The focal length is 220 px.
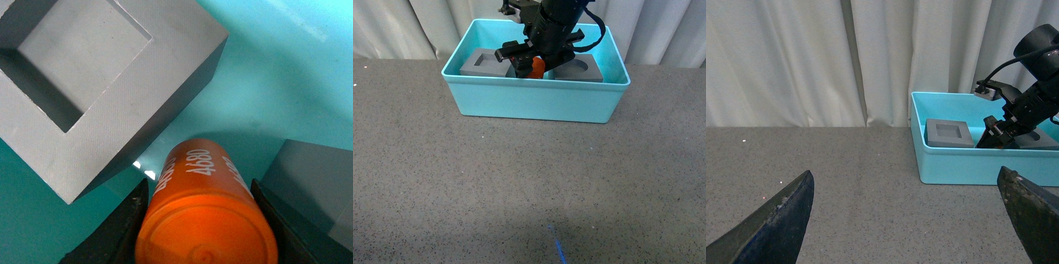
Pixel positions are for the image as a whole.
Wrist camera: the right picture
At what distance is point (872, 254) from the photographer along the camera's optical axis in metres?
0.330

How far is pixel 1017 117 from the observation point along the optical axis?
0.372m

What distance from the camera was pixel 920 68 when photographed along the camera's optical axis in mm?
533

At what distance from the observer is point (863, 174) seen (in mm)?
470

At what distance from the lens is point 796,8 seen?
0.459 meters

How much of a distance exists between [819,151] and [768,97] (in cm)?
19.7

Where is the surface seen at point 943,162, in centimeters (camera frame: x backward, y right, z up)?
(-40.6, 11.2, -5.1)

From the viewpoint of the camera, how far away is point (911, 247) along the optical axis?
0.340 meters

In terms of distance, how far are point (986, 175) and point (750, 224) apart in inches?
17.39

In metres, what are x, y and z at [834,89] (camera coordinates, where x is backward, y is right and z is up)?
(-0.569, -0.124, 0.119)

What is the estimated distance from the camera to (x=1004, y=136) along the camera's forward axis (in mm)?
396

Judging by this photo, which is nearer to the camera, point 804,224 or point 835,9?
point 804,224

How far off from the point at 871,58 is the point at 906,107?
0.176 meters

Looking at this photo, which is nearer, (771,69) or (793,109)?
(771,69)

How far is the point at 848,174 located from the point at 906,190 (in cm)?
12.8

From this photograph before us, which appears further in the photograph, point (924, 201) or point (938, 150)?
point (924, 201)

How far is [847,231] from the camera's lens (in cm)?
36.1

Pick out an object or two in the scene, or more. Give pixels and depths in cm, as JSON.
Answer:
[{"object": "blue box", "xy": [971, 165], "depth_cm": 41.0}]
